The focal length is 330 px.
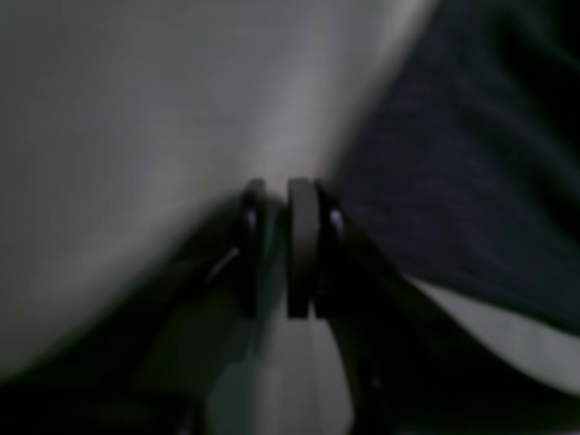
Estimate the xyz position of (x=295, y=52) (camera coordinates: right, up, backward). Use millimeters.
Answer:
(2, 64, -129)

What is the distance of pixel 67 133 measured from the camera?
4.11 inches

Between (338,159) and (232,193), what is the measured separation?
1.75 inches

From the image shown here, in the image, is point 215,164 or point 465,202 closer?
point 215,164

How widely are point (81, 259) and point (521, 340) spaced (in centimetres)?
18.7

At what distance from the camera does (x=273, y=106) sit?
12.5 centimetres

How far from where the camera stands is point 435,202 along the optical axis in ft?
0.47

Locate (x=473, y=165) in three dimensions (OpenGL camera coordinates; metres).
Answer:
(0.084, 0.024, -0.152)

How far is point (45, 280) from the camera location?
0.10 meters

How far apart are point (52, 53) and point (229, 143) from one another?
63mm

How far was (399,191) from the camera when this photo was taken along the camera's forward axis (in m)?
0.14

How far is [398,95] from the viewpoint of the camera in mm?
142

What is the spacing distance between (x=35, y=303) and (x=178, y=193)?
5.5cm

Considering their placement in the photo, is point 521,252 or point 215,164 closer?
point 215,164

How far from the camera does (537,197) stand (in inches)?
6.39

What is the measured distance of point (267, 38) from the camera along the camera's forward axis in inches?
4.96

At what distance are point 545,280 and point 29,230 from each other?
21.6 centimetres

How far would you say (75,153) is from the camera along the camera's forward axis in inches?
4.12

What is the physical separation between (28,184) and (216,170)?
5.9 centimetres

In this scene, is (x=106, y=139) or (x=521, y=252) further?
(x=521, y=252)

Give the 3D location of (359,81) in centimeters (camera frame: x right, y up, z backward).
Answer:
(2.9, 5.6, -13.7)
